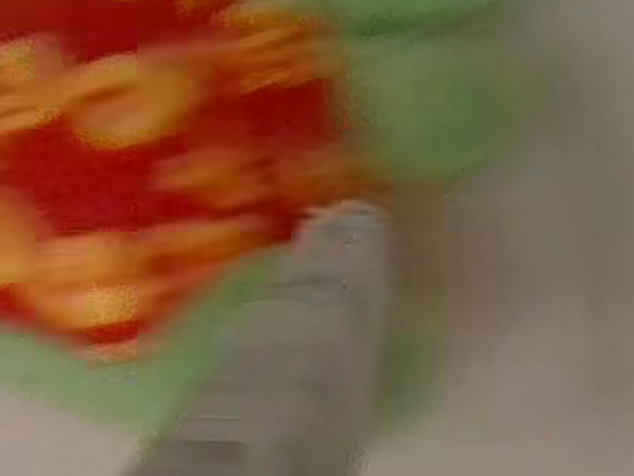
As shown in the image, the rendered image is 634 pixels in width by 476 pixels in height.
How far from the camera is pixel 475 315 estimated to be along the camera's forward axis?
212 millimetres

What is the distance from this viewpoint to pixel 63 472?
0.772 feet

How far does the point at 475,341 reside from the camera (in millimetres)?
211

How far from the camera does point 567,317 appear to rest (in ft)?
0.677

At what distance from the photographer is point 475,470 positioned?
0.202 metres

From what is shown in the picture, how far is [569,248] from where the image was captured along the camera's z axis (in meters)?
0.209

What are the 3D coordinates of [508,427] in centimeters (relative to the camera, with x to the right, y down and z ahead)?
(3.9, 3.8, 20.3)

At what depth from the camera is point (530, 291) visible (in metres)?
0.209

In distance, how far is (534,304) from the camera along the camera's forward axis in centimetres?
20.9

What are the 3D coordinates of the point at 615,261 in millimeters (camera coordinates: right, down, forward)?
(62, 5, 205)

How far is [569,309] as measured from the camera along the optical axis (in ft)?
0.678

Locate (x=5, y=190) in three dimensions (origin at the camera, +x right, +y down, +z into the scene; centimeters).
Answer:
(-4.6, -0.7, 17.2)
